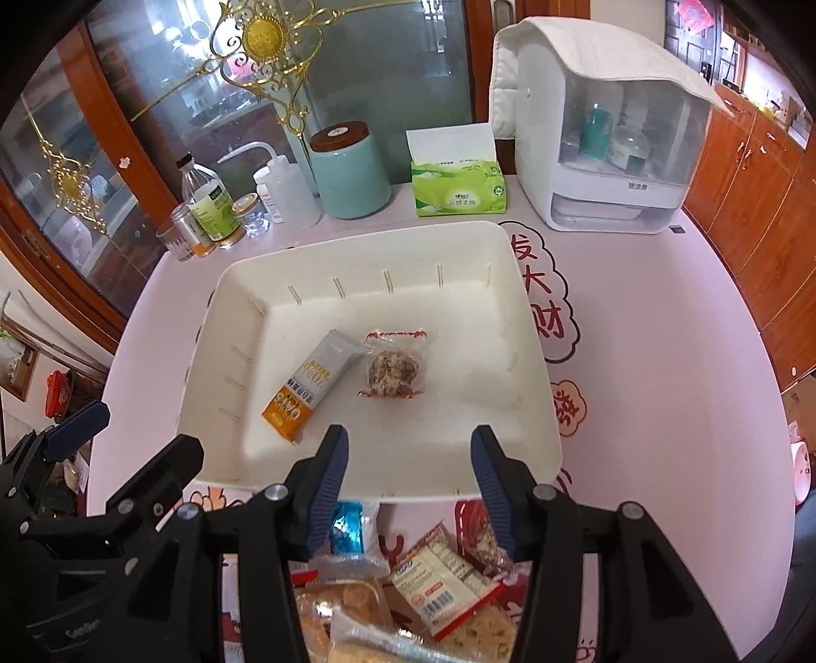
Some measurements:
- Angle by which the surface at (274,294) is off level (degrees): 85°
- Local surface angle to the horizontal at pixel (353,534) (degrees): 19°
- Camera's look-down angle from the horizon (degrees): 57°
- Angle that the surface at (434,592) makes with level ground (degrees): 20°
